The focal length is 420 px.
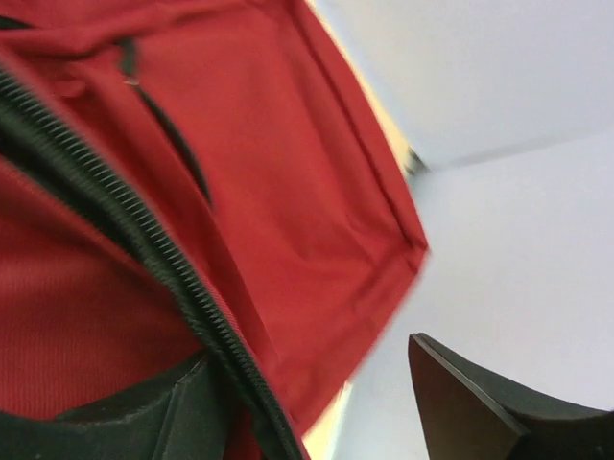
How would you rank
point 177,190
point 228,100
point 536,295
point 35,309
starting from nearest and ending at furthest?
point 35,309
point 177,190
point 228,100
point 536,295

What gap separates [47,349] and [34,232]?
0.116 ft

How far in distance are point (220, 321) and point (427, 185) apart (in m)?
0.54

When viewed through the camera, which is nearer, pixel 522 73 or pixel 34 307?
pixel 34 307

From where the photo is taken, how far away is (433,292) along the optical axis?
0.49 meters

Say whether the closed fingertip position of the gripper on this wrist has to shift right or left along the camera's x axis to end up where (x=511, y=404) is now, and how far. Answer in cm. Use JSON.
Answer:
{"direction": "right", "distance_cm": 3.0}

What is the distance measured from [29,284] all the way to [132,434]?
3.38 inches

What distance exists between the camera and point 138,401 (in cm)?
7.8

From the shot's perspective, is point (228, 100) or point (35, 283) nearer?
point (35, 283)

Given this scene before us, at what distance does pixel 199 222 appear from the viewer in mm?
182

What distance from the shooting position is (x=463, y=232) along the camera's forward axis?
1.675 ft

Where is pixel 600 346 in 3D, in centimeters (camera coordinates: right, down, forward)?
(25.6, 10.2, 34.5)

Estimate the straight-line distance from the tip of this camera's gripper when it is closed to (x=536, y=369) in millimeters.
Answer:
316

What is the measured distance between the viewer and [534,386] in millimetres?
360

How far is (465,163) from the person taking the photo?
585 mm

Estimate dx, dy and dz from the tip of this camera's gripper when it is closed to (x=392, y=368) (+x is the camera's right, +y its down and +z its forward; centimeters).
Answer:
(9.1, 11.8, 31.5)

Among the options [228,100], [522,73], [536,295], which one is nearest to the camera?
[228,100]

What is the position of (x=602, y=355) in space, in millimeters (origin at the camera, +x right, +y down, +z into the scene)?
(255, 108, 341)

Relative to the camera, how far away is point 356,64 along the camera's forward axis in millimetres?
520

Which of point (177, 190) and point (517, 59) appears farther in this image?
point (517, 59)

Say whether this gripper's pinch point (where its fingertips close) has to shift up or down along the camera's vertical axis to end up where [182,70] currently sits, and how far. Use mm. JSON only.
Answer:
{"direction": "up", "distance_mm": 121}

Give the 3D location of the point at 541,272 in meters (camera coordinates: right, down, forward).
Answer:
(0.245, 0.044, 0.418)

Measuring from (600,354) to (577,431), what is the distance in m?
0.38

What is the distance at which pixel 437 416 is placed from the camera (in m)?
0.10

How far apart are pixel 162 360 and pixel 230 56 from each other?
176 millimetres

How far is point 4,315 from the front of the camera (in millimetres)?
124
